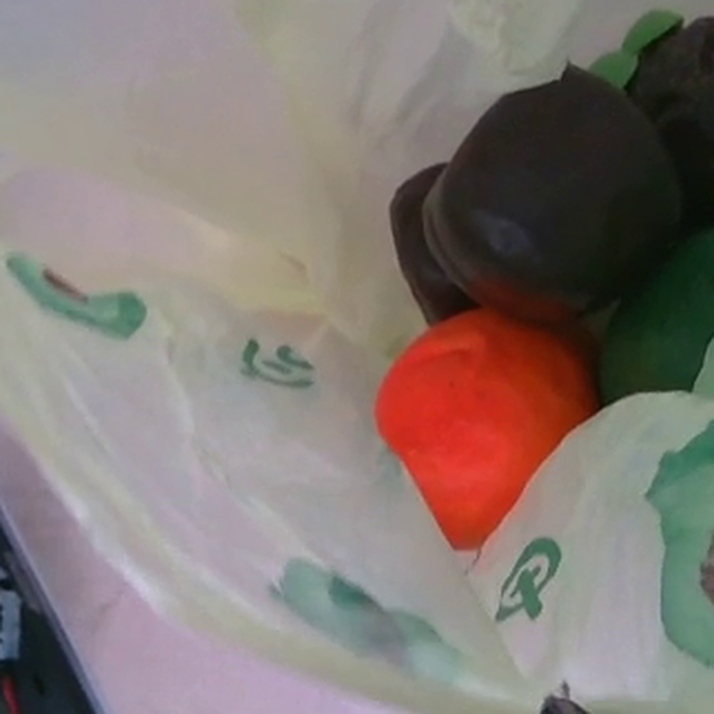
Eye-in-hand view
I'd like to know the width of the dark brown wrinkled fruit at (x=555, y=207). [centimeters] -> My estimate is 6.1 centimeters.
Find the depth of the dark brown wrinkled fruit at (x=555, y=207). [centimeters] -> The dark brown wrinkled fruit at (x=555, y=207) sits about 20.9 centimeters away.
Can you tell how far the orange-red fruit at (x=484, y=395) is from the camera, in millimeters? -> Roughly 242 millimeters from the viewpoint.
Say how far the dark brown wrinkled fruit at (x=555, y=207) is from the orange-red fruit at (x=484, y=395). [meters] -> About 0.055 meters, straight-line.
